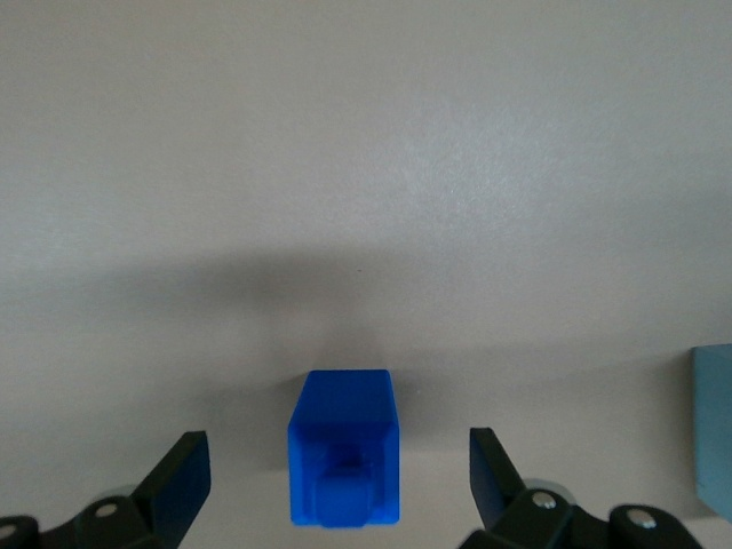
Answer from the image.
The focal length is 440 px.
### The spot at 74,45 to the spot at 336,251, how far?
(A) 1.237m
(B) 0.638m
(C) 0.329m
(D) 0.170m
(D)

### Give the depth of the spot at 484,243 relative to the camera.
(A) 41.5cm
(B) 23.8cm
(B)

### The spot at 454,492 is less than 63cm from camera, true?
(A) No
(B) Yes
(B)

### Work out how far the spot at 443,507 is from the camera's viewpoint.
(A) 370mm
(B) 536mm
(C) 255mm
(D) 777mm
(C)

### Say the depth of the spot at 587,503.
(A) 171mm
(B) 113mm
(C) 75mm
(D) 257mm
(D)

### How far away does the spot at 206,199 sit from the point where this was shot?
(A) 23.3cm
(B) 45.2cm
(A)

